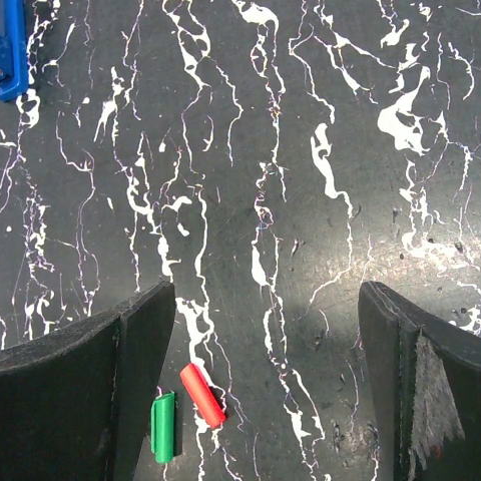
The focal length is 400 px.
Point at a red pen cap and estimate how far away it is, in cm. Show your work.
Position in the image: (193, 381)
Opposite edges: (186, 367), (219, 425)
Size in pixels = sqrt((219 - 186)^2 + (425 - 367)^2) = 67 px
Actual size ≈ 4.2 cm
Depth = focal length * actual size / size in pixels = 400 * 4.2 / 67 = 25.1 cm
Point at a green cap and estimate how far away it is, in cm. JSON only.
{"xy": [162, 411], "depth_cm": 25.6}
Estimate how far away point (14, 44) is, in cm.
34.5
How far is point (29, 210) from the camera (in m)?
0.33
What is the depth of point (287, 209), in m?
0.26
